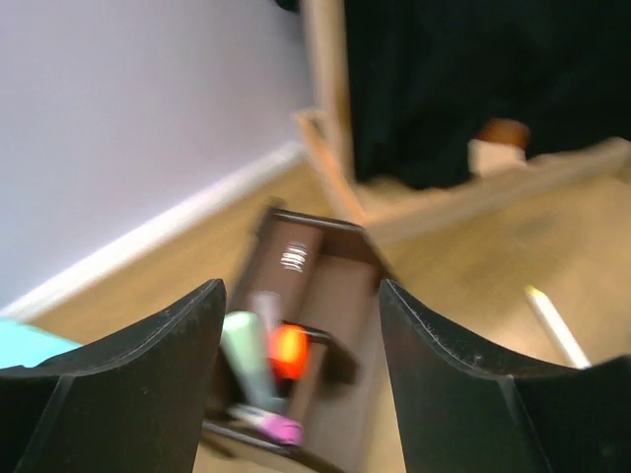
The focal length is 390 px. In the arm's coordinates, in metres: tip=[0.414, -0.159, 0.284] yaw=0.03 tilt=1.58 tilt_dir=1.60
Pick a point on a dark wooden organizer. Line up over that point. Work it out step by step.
Dark wooden organizer: at (331, 399)
Spot straight below the gripper: (342, 435)
Error right in the image ≈ -0.008 m
Error up in the image ≈ 0.028 m
Image right, in the arm's axes = (cos(yaw), sin(yaw)) = (cos(0.03), sin(0.03)) = (1.000, 0.030)
Image up, in the arm's axes = (-sin(yaw), cos(yaw)) = (-0.030, 1.000)
Move = error right · image right + error up · image up = -0.008 · (1.000, 0.030) + 0.028 · (-0.030, 1.000) = (-0.009, 0.028) m
Goal = tip + move = (0.414, -0.159) + (-0.009, 0.028) = (0.405, -0.131) m
Length of the move = √((-0.009)² + 0.028²) = 0.029 m
Lined up already (within 0.02 m)? 0.029 ≥ 0.02, so no
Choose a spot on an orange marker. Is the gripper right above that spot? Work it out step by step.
Orange marker: at (290, 344)
Spot straight below the gripper: (342, 435)
Error right in the image ≈ -0.025 m
Error up in the image ≈ 0.030 m
Image right, in the arm's axes = (cos(yaw), sin(yaw)) = (cos(0.03), sin(0.03)) = (1.000, 0.030)
Image up, in the arm's axes = (-sin(yaw), cos(yaw)) = (-0.030, 1.000)
Move = error right · image right + error up · image up = -0.025 · (1.000, 0.030) + 0.030 · (-0.030, 1.000) = (-0.026, 0.029) m
Goal = tip + move = (0.414, -0.159) + (-0.026, 0.029) = (0.388, -0.130) m
Length of the move = √((-0.026)² + 0.029²) = 0.039 m
Lined up (within 0.02 m)? 0.039 ≥ 0.02, so no
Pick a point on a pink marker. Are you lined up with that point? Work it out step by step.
Pink marker: at (286, 431)
Spot straight below the gripper: (342, 435)
Error right in the image ≈ -0.026 m
Error up in the image ≈ -0.021 m
Image right, in the arm's axes = (cos(yaw), sin(yaw)) = (cos(0.03), sin(0.03)) = (1.000, 0.030)
Image up, in the arm's axes = (-sin(yaw), cos(yaw)) = (-0.030, 1.000)
Move = error right · image right + error up · image up = -0.026 · (1.000, 0.030) + (-0.021) · (-0.030, 1.000) = (-0.025, -0.022) m
Goal = tip + move = (0.414, -0.159) + (-0.025, -0.022) = (0.389, -0.181) m
Length of the move = √((-0.025)² + (-0.022)²) = 0.033 m
Lined up (within 0.02 m)? 0.033 ≥ 0.02, so no
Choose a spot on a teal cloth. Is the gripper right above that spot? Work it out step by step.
Teal cloth: at (27, 345)
Spot straight below the gripper: (342, 435)
Error right in the image ≈ -0.350 m
Error up in the image ≈ 0.105 m
Image right, in the arm's axes = (cos(yaw), sin(yaw)) = (cos(0.03), sin(0.03)) = (1.000, 0.030)
Image up, in the arm's axes = (-sin(yaw), cos(yaw)) = (-0.030, 1.000)
Move = error right · image right + error up · image up = -0.350 · (1.000, 0.030) + 0.105 · (-0.030, 1.000) = (-0.353, 0.095) m
Goal = tip + move = (0.414, -0.159) + (-0.353, 0.095) = (0.061, -0.064) m
Length of the move = √((-0.353)² + 0.095²) = 0.366 m
Lined up (within 0.02 m)? 0.366 ≥ 0.02, so no
